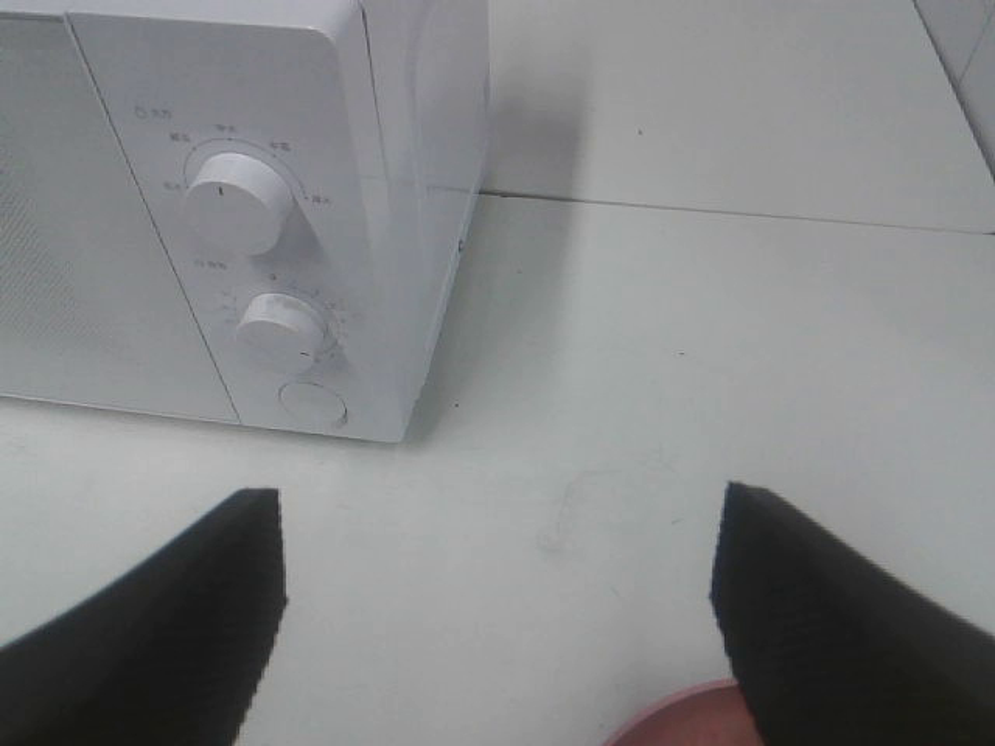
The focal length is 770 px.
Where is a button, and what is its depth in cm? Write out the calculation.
Position in the image: (311, 404)
Edges: (281, 396), (346, 410)
Apparent span = sqrt((346 - 281)^2 + (410 - 396)^2) = 66 px
Physical span ≈ 3.4 cm
Distance from the camera = focal length * physical span / apparent span = 770 * 3.4 / 66 = 39.7 cm
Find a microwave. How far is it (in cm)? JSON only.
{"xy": [398, 173], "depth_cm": 34.6}
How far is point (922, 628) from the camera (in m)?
0.079
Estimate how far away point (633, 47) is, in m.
0.735
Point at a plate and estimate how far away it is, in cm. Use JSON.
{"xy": [686, 721], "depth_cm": 32.8}
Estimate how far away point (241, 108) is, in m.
0.277
